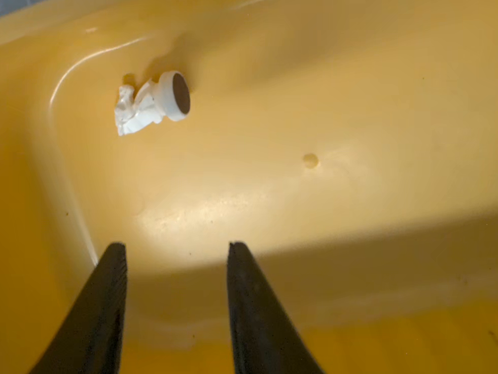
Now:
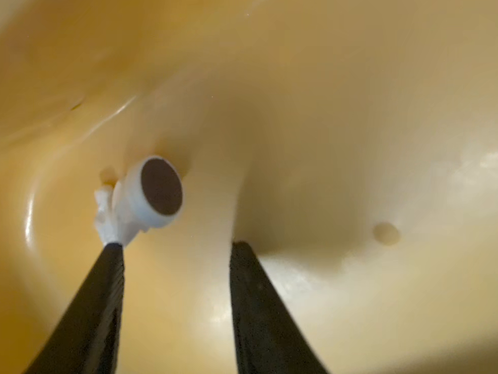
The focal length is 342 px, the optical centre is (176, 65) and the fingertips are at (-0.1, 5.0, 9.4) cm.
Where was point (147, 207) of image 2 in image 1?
[173, 102]
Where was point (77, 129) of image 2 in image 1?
[118, 36]
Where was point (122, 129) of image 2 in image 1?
[155, 47]
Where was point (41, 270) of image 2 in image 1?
[52, 137]
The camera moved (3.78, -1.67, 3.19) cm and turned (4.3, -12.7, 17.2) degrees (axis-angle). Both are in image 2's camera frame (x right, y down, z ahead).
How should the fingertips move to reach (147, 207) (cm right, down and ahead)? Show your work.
In image 1: (173, 102)
Lens distortion: small
With the camera's turn undone = (173, 102) rotated by (-4.3, 12.7, -17.2) degrees = (265, 117)
Parallax in x = 265 - 147 = 118 px
Pixels from centre = 265 - 176 = 89 px
Depth = (focal length * move right - pixels from centre * move ahead) / parallax = (342 * 3.78 - 89 * 3.19) / 118 = (1292.76 - 283.91) / 118 = 1008.85 / 118 = 8.5 cm
Right of the camera ≈ -0.7 cm
Down from the camera ≈ 3.3 cm
From the fingertips = (right, down, depth) - fingertips = (-0.7, 3.3, 8.5) - (-0.1, 5.0, 9.4) = (-0.6, -1.7, -0.9) cm
Between the fingers? no
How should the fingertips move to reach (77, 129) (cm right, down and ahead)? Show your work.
In image 1: (118, 36)
Lens distortion: small
With the camera's turn undone = (118, 36) rotated by (-4.3, 12.7, -17.2) degrees = (191, 69)
Parallax in x = 191 - 77 = 114 px
Pixels from centre = 191 - 176 = 15 px
Depth = (focal length * move right - pixels from centre * move ahead) / parallax = (342 * 3.78 - 15 * 3.19) / 114 = (1292.76 - 47.85) / 114 = 1244.91 / 114 = 10.9 cm
Right of the camera ≈ -3.1 cm
Down from the camera ≈ 1.9 cm
From the fingertips = (right, down, depth) - fingertips = (-3.1, 1.9, 10.9) - (-0.1, 5.0, 9.4) = (-3.0, -3.1, 1.5) cm
Between the fingers? no
